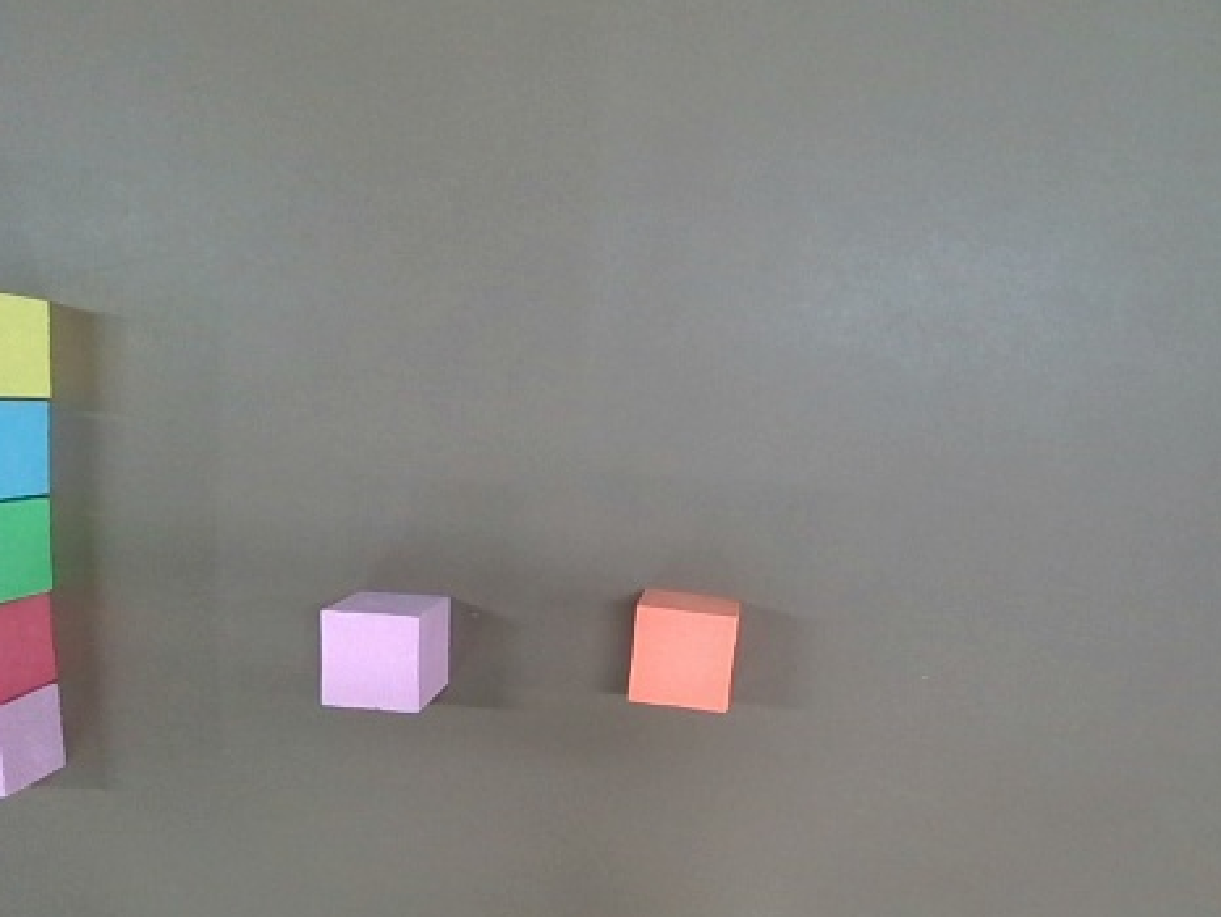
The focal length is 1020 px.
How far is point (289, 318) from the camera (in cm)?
63.1
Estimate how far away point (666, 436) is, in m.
0.64
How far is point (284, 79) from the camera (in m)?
0.60
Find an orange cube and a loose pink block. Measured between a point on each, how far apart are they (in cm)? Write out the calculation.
Orange cube: at (685, 651), depth ≈ 60.9 cm
Loose pink block: at (386, 653), depth ≈ 60.5 cm
Offset across the image ≈ 17.8 cm
Depth offset = 60.9 - 60.5 = 0.4 cm
Total distance = √(offset across the image² + depth offset²) = √(17.8² + 0.4²) = 17.8 cm
